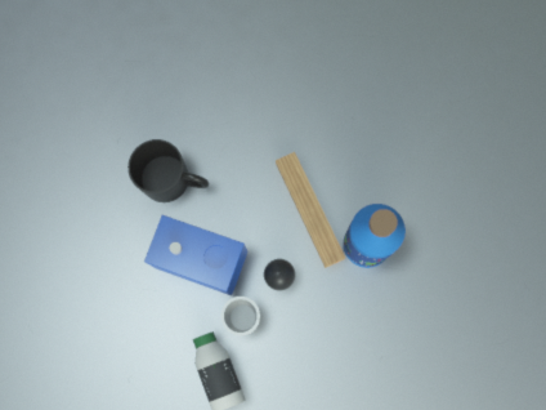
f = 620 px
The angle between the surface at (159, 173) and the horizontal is 0 degrees.
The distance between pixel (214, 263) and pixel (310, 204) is 16.0 centimeters.
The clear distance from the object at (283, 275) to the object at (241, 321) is 2.9 centimeters.
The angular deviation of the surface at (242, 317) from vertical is 90 degrees.
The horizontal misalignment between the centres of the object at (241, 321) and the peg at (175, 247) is 11.5 centimeters.
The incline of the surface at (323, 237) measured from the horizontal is 0 degrees.
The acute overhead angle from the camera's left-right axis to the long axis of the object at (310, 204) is 66 degrees.
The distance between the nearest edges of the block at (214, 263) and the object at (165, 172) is 3.1 centimeters.
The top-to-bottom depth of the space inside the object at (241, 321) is 4.3 centimeters.
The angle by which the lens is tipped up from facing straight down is 13 degrees.
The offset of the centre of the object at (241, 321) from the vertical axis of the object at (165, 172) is 22.6 centimeters.
